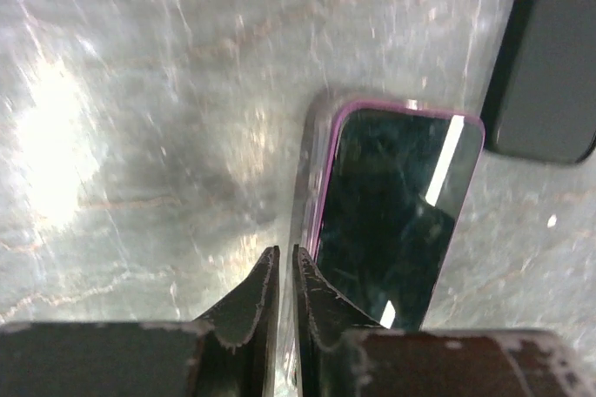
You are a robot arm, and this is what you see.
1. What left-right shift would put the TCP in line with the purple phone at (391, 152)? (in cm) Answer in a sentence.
Centering the tool tip on the purple phone at (391, 152) calls for a sideways translation of 4.4 cm right.
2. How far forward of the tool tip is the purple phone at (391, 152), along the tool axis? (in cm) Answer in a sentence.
The axial distance from the jaws to the purple phone at (391, 152) is 3.7 cm.
